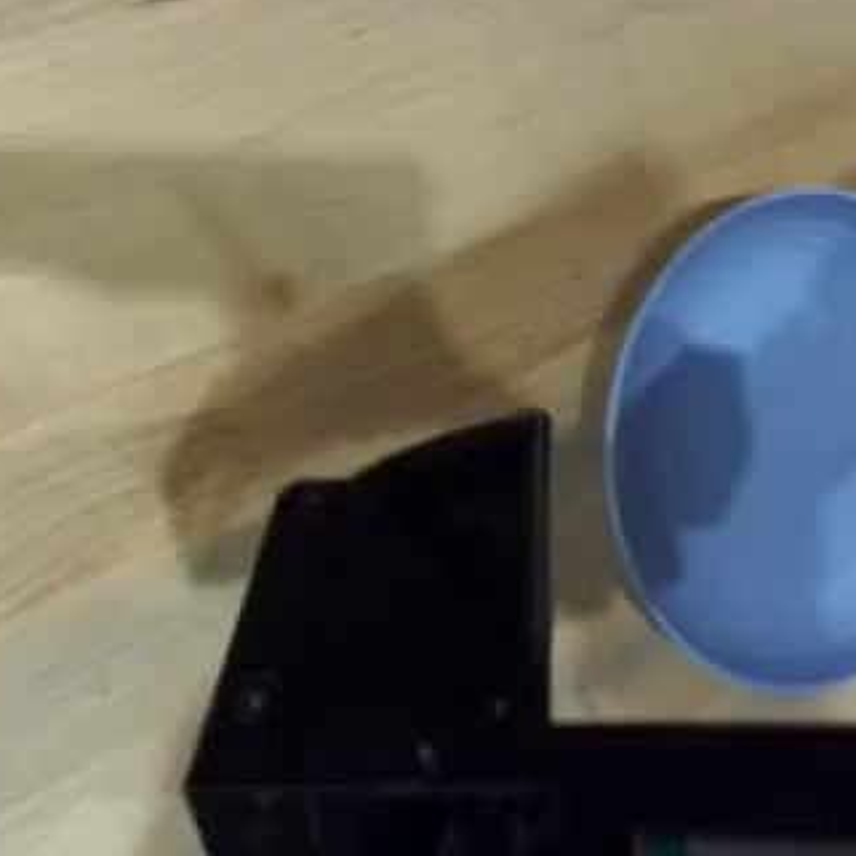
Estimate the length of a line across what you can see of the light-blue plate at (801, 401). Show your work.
Real size ≈ 17.5 cm
Edge pixels: (800, 190), (800, 686)
Size in the image = 686 - 190 = 496 px
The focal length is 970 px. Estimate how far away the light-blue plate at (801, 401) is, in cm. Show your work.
Depth = focal length * real size / size in the image = 970 * 17.5 / 496 = 34.2 cm
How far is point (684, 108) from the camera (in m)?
0.338
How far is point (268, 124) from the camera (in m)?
0.277
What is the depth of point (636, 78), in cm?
32.9
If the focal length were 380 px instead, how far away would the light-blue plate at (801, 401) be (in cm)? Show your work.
Depth = focal length * real size / size in the image = 380 * 17.5 / 496 = 13.4 cm
